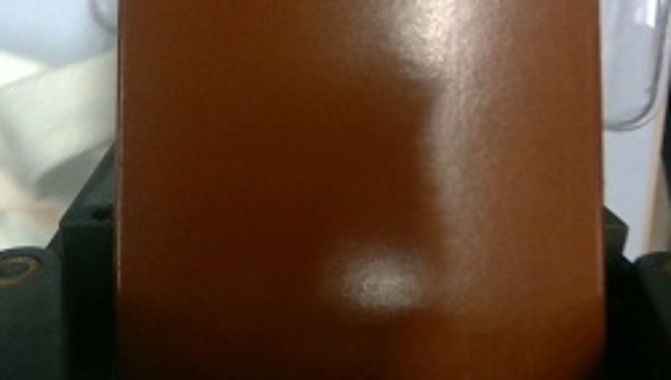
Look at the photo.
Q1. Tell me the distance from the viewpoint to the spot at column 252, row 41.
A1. 6.7 centimetres.

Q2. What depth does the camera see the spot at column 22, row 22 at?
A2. 23.8 centimetres.

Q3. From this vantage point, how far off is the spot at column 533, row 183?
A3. 7.1 centimetres.

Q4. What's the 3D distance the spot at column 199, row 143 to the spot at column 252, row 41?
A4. 1.4 centimetres.

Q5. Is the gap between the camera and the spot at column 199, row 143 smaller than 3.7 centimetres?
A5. No.

